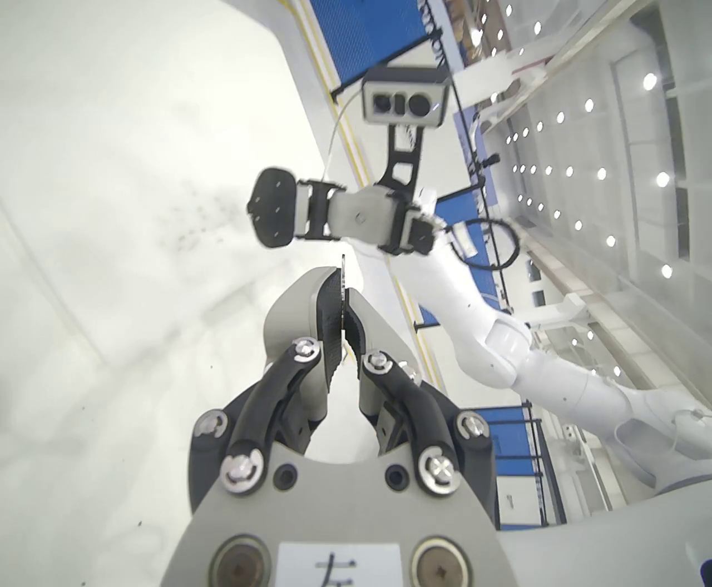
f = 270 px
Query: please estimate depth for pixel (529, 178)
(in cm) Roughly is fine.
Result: about 602 centimetres
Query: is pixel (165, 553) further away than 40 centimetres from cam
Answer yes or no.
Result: no
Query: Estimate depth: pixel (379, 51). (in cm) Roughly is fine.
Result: about 241 centimetres
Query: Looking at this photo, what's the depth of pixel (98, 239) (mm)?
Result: about 200 millimetres
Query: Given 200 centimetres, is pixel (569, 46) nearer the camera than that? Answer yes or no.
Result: no
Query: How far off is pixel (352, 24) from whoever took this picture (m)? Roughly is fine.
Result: about 2.36 metres
